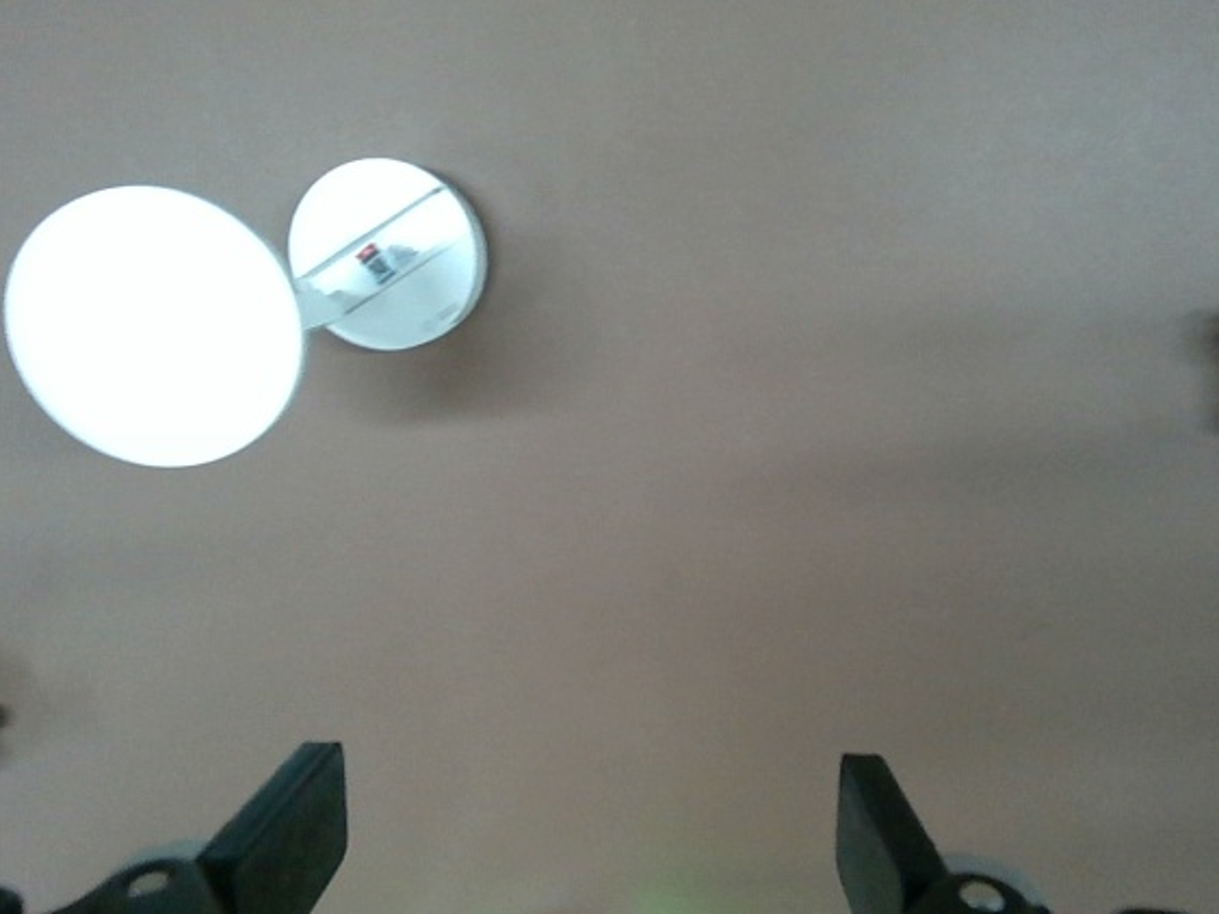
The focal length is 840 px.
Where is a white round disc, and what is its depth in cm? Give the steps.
Position in the image: (150, 310)
Endpoints: (57, 421), (249, 230)
Size in pixels = √((249 - 57)² + (421 - 230)²) = 271 px
True size ≈ 11.8 cm
Depth = focal length × true size / size in pixels = 840 × 11.8 / 271 = 36.6 cm
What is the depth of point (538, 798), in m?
0.670
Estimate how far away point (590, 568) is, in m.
0.618
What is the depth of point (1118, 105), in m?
0.536
